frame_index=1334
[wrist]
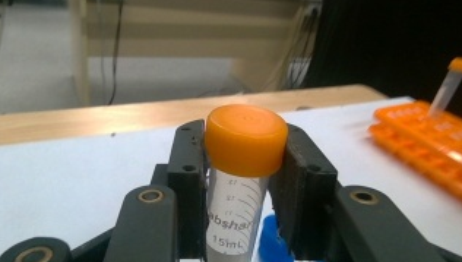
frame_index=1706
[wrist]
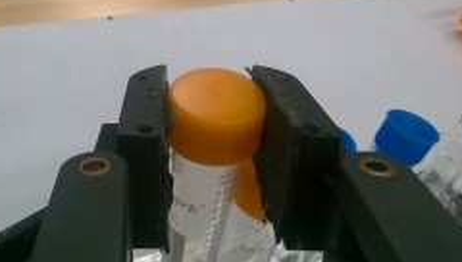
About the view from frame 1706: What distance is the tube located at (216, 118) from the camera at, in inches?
Around 3.8 inches
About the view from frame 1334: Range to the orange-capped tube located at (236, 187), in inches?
Around 3.7 inches
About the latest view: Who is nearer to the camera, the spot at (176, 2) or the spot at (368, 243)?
The spot at (368, 243)
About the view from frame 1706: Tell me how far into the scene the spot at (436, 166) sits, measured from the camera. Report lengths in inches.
Around 6.3 inches
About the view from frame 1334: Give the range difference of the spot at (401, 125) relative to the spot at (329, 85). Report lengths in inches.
Around -43.9 inches
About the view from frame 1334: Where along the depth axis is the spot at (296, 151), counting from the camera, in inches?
Around 3.6 inches
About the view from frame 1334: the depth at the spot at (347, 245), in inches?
Around 2.7 inches
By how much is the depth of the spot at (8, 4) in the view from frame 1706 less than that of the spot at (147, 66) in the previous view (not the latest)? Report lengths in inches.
76.3 inches
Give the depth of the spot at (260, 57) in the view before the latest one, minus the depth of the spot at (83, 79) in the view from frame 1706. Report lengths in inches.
62.3 inches
